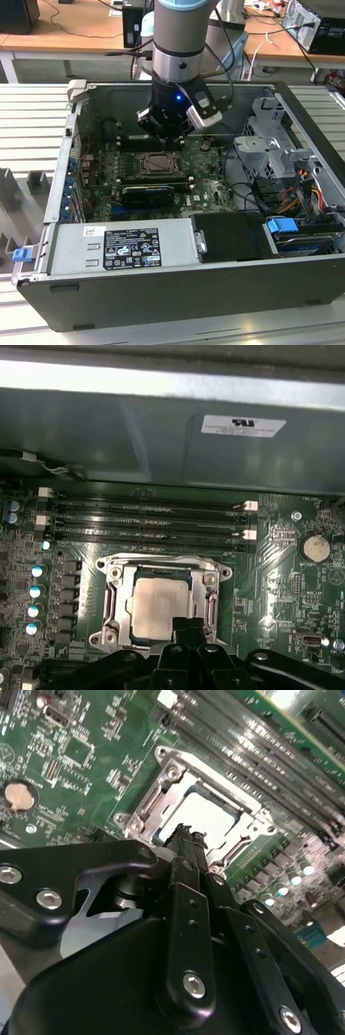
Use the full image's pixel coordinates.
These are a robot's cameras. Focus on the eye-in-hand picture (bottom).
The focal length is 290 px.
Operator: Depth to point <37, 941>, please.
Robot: 2.6 inches.
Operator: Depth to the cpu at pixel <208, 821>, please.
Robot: 7.8 inches.
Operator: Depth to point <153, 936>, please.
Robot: 3.2 inches.
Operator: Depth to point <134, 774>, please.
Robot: 7.4 inches.
